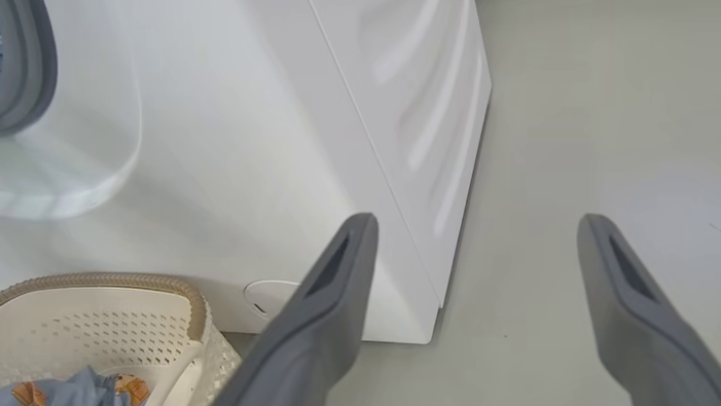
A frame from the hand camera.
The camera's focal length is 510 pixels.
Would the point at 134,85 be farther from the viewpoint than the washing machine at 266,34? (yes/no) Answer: yes
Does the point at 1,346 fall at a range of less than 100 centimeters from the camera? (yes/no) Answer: yes
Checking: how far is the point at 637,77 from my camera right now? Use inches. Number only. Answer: 22.7
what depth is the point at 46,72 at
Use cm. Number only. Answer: 33.7
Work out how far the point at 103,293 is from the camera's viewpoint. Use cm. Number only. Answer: 52.4
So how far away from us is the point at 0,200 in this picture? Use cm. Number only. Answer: 47.4
